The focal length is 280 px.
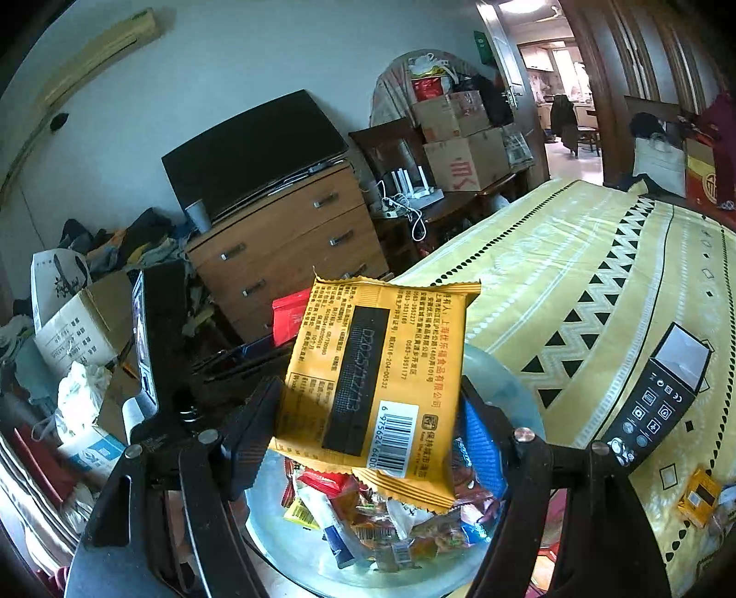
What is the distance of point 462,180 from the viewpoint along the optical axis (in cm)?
142.8

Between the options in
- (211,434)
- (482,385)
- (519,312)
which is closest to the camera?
(211,434)

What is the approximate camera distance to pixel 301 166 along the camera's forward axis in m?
1.161

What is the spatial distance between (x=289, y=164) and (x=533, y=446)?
1.346m

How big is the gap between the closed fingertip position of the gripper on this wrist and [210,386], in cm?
8.5

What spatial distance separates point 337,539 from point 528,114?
2.606 meters

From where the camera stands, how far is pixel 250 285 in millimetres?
1082

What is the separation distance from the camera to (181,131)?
3.248ft

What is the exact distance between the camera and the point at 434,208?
1400 millimetres

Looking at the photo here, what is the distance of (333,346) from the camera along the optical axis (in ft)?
0.360

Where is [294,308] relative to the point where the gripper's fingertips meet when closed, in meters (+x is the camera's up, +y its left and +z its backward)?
(0.034, 0.068, -0.127)

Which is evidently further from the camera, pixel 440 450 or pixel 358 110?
pixel 358 110

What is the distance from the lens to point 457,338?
10.1 cm

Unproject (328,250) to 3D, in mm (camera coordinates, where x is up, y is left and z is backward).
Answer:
(238, 168, -1193)

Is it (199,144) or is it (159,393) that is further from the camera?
(199,144)

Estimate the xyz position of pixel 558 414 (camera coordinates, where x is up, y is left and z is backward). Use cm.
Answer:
(-15.9, -28.0, -32.1)

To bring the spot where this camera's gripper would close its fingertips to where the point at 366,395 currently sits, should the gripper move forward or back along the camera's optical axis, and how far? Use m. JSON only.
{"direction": "back", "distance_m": 0.030}

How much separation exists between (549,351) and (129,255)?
1.508 metres

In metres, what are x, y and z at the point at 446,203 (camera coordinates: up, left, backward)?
(0.555, -0.431, -1.416)

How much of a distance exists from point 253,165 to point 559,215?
4.090 ft

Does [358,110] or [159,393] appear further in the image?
[358,110]

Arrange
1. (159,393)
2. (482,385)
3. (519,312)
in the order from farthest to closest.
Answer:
(519,312)
(482,385)
(159,393)

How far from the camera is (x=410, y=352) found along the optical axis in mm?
103

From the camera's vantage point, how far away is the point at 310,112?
1.179 metres

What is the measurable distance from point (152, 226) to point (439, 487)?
4.700 ft

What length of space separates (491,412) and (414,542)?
0.239m

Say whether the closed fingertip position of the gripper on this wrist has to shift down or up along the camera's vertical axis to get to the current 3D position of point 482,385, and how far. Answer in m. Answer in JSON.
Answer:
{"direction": "down", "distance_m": 0.059}
